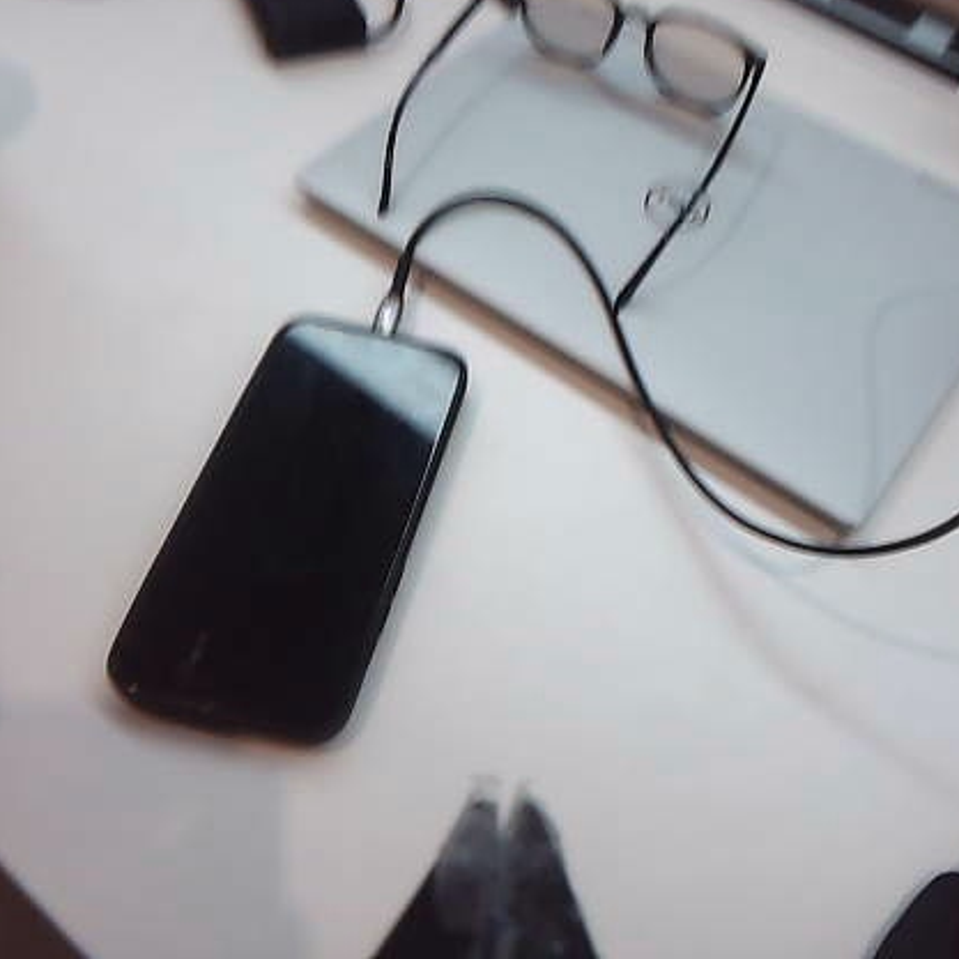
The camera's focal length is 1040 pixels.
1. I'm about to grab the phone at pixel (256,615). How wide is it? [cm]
8.2 centimetres
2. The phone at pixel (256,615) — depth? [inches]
14.0 inches
